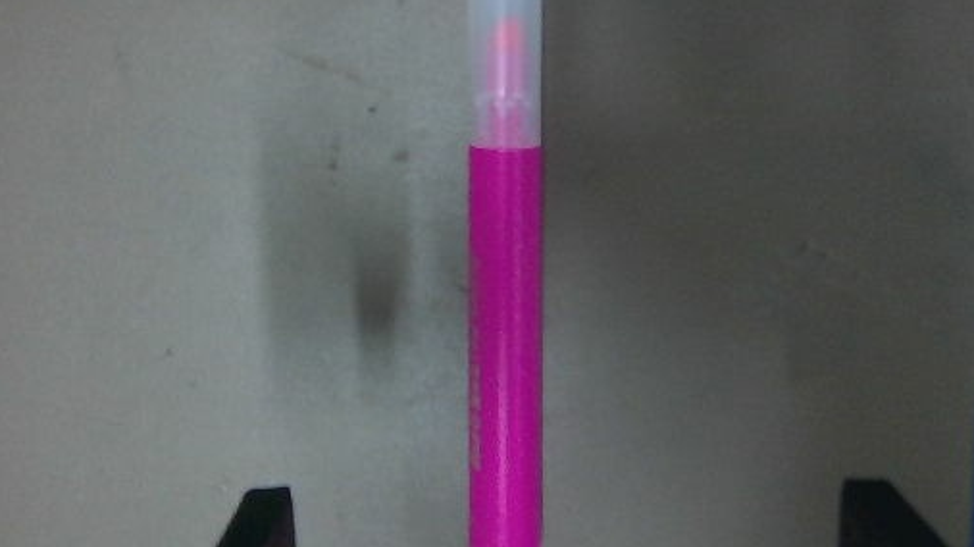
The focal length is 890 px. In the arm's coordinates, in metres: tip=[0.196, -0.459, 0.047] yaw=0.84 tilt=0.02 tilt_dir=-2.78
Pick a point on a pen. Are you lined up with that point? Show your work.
Pen: pixel (507, 334)
Spot straight below the gripper: (553, 423)
Gap right in the picture ≈ -0.009 m
Gap up in the picture ≈ 0.025 m
Picture right, in the arm's axes = (cos(yaw), sin(yaw)) = (cos(0.84), sin(0.84)) = (0.667, 0.745)
Picture up, in the arm's axes = (-sin(yaw), cos(yaw)) = (-0.745, 0.667)
Move = gap right × picture right + gap up × picture up = -0.009 × (0.667, 0.745) + 0.025 × (-0.745, 0.667) = (-0.025, 0.010) m
Goal = tip + move = (0.196, -0.459) + (-0.025, 0.010) = (0.171, -0.449) m
Length of the move = √((-0.025)² + 0.010²) = 0.027 m
Lined up (within 0.02 m)? 0.027 ≥ 0.02, so no
